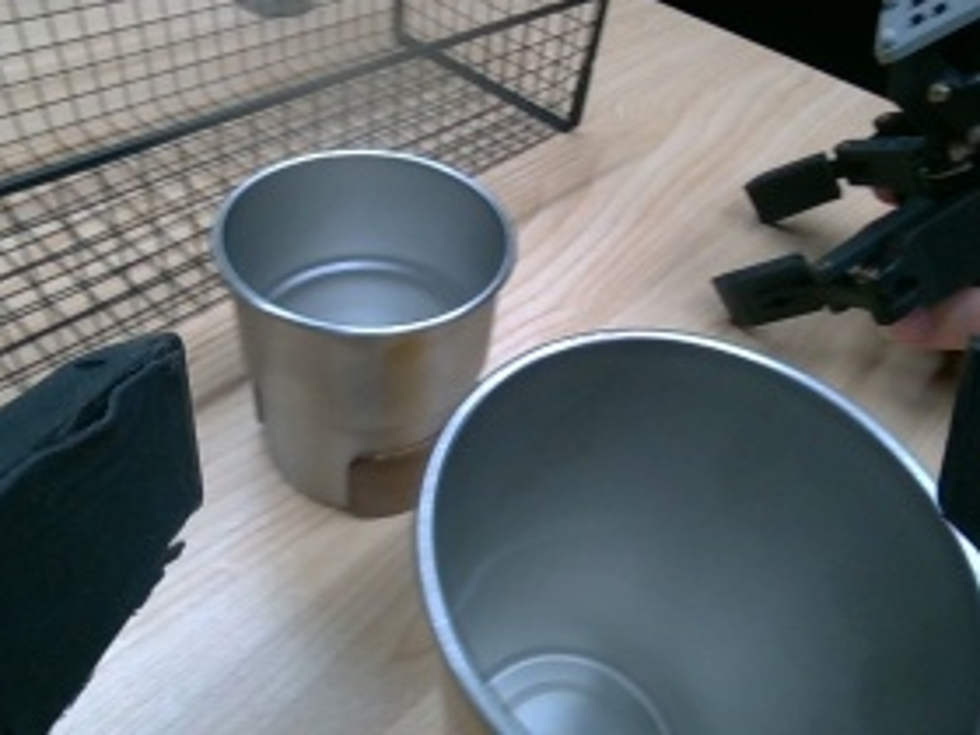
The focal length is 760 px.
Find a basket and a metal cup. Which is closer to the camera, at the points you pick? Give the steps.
Basket: at (8, 131), depth ≈ 35.1 cm
Metal cup: at (362, 239), depth ≈ 24.5 cm
Depths: 24.5 < 35.1
Closer to the camera: metal cup
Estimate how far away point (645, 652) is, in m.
0.193
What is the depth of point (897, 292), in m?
0.264
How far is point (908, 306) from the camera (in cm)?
26.4
